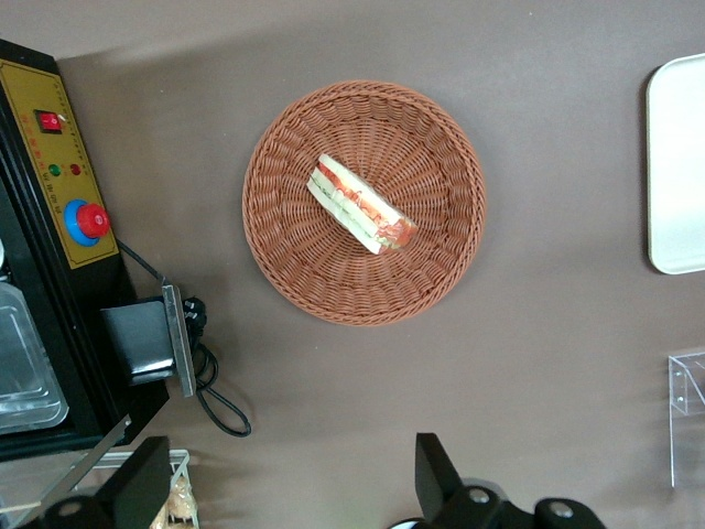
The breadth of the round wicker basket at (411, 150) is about 28.9 cm.
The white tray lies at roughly 51.4 cm from the camera.
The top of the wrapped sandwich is 13.0 cm above the table.
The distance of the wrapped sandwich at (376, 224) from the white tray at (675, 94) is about 40.6 cm.
